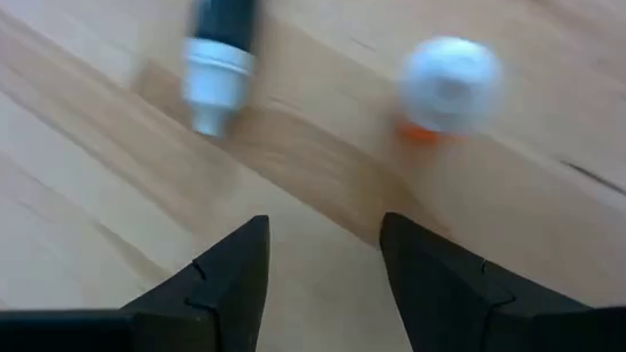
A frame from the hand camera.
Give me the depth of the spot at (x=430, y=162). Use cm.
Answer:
10.1 centimeters
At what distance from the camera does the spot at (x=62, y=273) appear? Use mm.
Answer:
116 millimeters
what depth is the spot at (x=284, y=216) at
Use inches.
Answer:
4.2 inches
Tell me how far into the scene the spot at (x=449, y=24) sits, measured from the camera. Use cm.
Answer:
9.8 centimeters
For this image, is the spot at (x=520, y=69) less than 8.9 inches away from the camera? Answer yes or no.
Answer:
yes
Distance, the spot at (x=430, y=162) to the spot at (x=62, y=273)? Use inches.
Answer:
4.6 inches
